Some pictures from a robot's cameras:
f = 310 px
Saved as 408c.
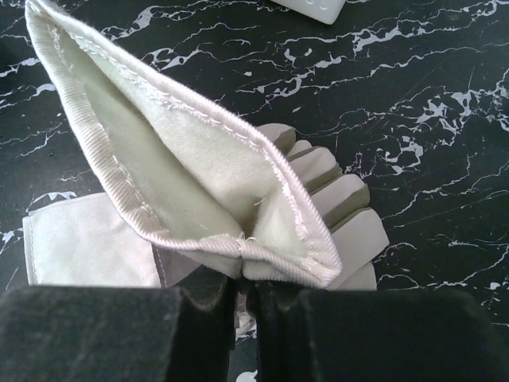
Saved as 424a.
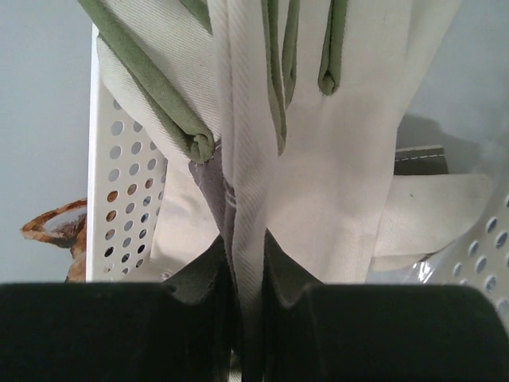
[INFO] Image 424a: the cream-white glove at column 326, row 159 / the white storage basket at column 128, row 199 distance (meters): 0.130
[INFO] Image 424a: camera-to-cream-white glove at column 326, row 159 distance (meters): 0.178
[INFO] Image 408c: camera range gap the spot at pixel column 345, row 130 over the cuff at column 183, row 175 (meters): 0.192
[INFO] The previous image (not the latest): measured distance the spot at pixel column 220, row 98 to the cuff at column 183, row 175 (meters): 0.209
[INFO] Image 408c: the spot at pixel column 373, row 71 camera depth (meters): 0.316
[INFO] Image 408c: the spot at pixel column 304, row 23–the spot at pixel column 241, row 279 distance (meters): 0.320
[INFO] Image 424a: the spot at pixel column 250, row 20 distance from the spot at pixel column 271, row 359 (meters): 0.080
